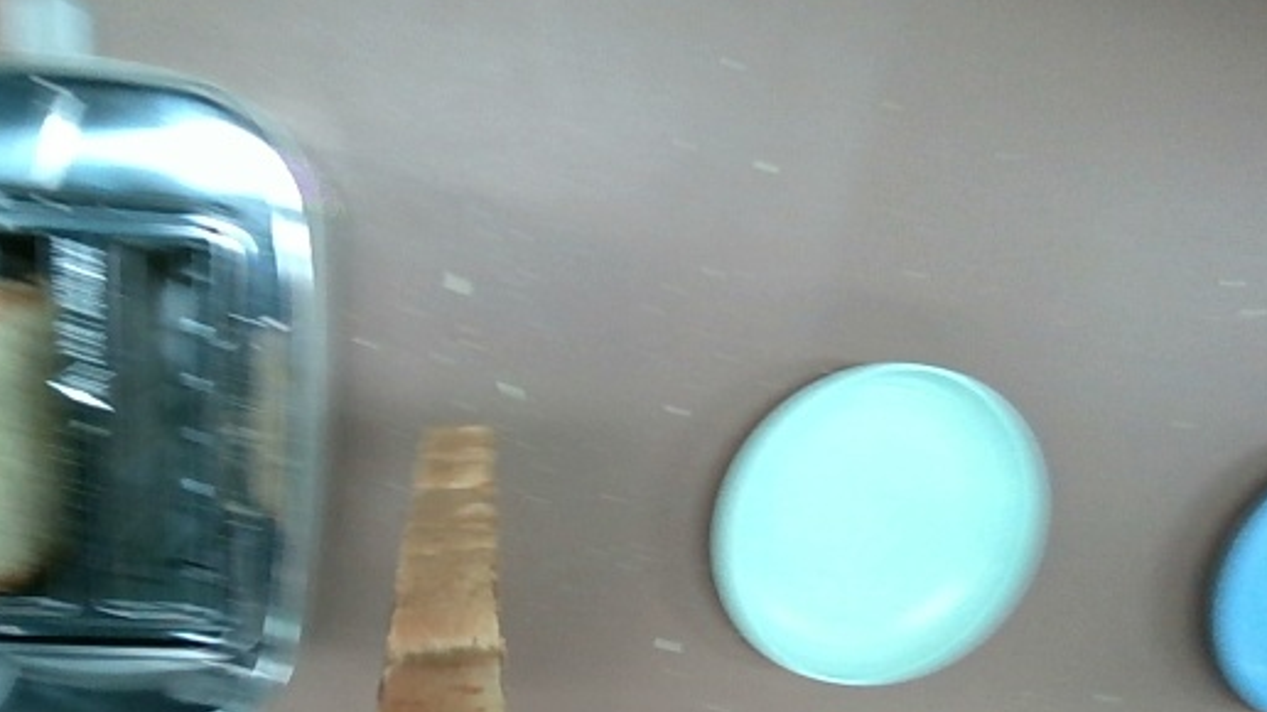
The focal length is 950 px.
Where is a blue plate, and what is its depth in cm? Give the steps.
Position in the image: (882, 504)
Endpoints: (880, 364), (880, 683)
Apparent span = 683 − 364 = 319 px
Actual span ≈ 20.0 cm
Distance = focal length × actual span / apparent span = 950 × 20.0 / 319 = 59.6 cm
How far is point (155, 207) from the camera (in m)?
0.321
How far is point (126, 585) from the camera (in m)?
0.358
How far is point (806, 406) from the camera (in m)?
0.544
